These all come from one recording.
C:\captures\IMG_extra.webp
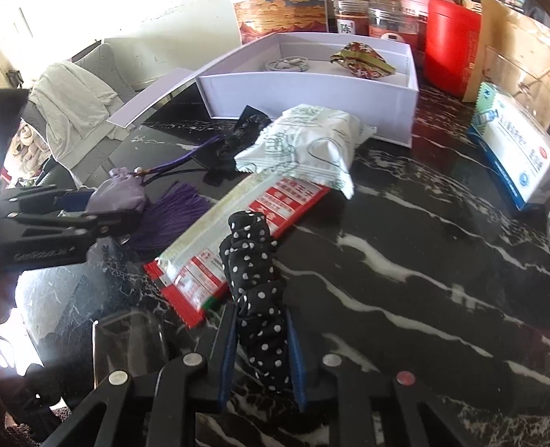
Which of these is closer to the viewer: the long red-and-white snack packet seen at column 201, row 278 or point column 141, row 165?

long red-and-white snack packet seen at column 201, row 278

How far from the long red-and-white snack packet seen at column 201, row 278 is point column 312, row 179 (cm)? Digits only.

9.5

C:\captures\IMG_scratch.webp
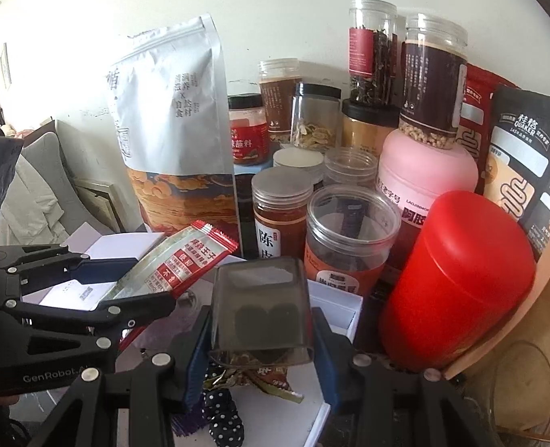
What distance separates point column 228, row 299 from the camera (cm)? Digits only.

10.6

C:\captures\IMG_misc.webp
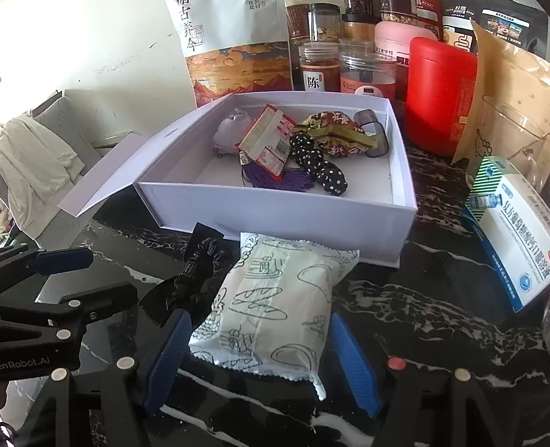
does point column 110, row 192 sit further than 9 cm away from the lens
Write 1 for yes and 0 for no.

1

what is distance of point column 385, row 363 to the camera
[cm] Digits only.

7.1

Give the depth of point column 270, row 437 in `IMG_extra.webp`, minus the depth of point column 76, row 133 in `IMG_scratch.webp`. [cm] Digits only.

-56.3

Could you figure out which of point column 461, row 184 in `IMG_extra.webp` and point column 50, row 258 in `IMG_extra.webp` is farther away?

point column 461, row 184 in `IMG_extra.webp`

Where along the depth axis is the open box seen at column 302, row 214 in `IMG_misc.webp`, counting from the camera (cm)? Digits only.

16.7

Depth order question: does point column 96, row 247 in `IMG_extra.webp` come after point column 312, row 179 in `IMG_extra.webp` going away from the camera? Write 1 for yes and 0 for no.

1

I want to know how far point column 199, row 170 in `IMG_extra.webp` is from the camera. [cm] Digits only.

22.4

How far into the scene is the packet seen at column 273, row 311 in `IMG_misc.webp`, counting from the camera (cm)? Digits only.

11.8

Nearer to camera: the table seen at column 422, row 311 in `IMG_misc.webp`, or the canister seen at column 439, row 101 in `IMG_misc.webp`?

table

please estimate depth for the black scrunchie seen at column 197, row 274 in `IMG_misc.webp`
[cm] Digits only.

18.3

